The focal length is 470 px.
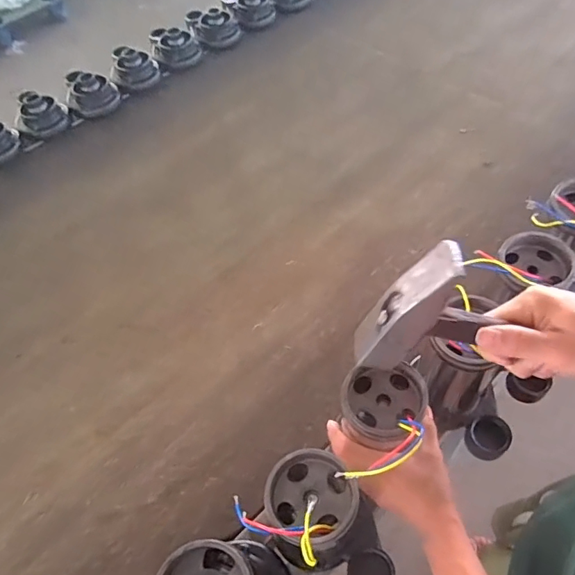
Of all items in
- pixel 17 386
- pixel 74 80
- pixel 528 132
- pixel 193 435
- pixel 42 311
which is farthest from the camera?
pixel 74 80

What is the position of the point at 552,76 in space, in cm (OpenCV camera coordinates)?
(60.7, -47.3, 110.0)

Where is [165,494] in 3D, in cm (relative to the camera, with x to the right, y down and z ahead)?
(-16.8, 28.9, 62.7)

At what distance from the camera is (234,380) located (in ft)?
2.370

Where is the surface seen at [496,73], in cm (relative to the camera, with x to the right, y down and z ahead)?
(49.2, -49.2, 113.7)

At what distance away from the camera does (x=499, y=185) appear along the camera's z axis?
0.901 m

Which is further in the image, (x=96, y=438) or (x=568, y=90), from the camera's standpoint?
(x=568, y=90)

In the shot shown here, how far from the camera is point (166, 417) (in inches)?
27.66

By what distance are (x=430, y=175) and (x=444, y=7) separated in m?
0.713

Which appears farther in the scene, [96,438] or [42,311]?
[42,311]

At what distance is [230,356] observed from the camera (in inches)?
29.52

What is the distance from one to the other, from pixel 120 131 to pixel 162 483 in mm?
846

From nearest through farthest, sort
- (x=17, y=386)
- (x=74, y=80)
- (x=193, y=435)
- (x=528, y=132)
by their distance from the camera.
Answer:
(x=193, y=435) < (x=17, y=386) < (x=528, y=132) < (x=74, y=80)

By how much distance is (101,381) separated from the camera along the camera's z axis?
763 millimetres

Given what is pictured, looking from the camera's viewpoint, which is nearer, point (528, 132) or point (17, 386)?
point (17, 386)

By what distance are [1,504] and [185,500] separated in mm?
266

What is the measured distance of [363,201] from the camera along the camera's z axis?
94.7 centimetres

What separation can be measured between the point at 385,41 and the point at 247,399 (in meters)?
1.033

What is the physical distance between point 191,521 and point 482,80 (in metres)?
1.108

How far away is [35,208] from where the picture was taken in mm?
1011

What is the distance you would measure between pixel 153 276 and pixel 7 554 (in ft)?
1.558

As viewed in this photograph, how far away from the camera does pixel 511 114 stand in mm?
1057

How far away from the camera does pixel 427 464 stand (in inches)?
18.91
